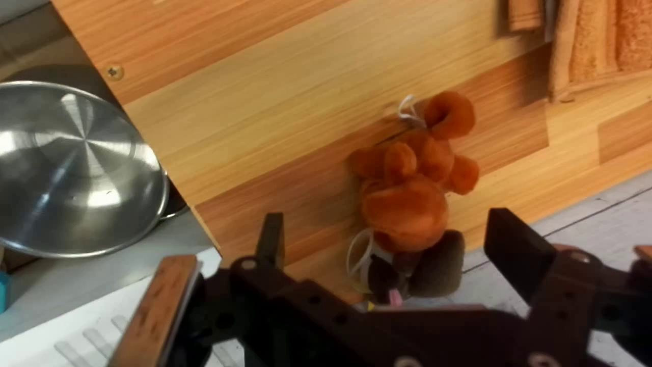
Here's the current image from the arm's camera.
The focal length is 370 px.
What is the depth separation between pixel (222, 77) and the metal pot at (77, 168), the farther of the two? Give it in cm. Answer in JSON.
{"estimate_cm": 6.8}
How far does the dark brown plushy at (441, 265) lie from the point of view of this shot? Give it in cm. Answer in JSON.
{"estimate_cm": 19.8}
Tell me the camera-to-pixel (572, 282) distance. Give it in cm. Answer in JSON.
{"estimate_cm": 9.6}
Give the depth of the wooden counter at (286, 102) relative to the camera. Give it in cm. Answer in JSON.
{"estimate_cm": 18.6}
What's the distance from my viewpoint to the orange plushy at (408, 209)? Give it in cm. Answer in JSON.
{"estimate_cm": 17.0}
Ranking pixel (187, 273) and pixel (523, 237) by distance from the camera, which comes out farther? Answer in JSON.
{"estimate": "pixel (523, 237)"}
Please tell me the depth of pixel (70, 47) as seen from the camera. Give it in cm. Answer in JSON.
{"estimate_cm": 23.6}
